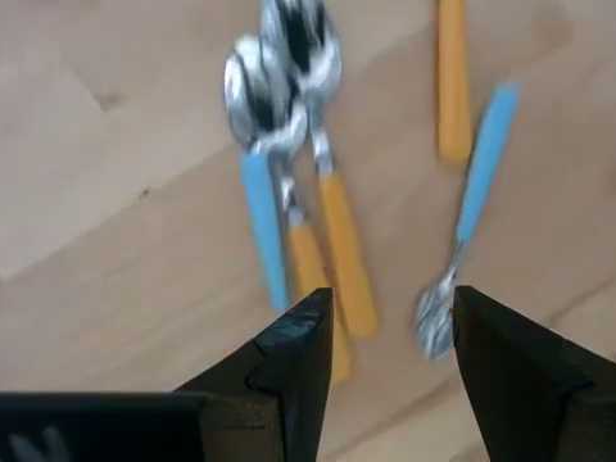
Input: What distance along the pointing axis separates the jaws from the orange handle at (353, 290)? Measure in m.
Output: About 0.115 m.
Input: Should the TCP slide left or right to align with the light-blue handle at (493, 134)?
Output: Right.
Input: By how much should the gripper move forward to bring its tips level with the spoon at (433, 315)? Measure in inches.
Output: About 4.7 in.
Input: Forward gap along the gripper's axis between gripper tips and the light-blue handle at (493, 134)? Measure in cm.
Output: About 14.2 cm.
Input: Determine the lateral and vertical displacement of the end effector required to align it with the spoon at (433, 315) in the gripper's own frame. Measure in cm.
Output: Right: 3.9 cm, down: 7.4 cm.
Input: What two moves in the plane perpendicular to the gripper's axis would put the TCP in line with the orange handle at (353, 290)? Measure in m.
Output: Left: 0.009 m, down: 0.055 m.
